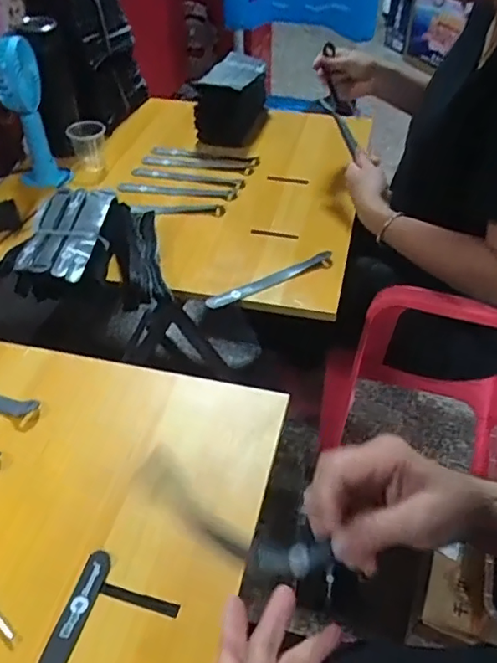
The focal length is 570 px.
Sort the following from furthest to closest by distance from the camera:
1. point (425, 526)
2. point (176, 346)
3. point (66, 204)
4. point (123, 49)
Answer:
point (176, 346), point (123, 49), point (66, 204), point (425, 526)

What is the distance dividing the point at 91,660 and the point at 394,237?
0.577 m

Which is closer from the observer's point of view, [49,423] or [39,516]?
[39,516]

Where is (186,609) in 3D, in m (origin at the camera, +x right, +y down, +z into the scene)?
(-0.048, 0.216, 0.435)

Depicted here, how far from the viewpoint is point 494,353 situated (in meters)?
0.839

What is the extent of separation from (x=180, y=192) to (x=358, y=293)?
0.356 meters

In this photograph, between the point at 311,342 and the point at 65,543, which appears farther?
the point at 311,342

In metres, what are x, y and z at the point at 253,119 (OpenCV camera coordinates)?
(0.011, -0.434, 1.165)

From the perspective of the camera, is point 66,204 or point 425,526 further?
point 66,204

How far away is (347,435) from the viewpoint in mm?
1246

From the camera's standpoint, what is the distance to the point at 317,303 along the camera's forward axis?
2.464 ft

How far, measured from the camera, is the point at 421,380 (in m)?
0.934

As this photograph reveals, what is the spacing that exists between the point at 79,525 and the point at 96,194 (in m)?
0.535

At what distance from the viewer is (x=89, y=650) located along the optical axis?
41.5 centimetres

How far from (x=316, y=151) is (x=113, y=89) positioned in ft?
1.429

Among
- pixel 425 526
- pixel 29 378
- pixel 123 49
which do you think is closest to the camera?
pixel 425 526

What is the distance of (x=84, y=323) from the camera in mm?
1254

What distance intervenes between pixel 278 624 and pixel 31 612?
20.1cm

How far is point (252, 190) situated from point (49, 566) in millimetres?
672

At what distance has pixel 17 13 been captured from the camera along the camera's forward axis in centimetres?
94.0

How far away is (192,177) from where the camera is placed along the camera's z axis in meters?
1.008

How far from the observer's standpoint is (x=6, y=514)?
0.495 meters

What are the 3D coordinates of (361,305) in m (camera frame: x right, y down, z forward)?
(0.182, -0.041, 0.905)
